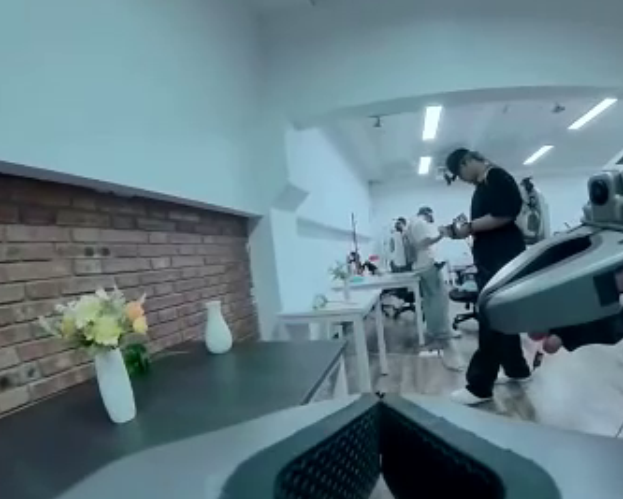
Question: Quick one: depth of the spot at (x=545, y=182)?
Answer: approximately 407.5 centimetres

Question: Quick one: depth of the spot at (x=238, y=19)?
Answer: approximately 178.6 centimetres

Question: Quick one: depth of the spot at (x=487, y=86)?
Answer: approximately 155.2 centimetres

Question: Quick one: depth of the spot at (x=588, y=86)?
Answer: approximately 126.1 centimetres

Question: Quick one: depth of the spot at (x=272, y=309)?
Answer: approximately 199.1 centimetres

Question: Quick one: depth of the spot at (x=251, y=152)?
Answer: approximately 195.0 centimetres

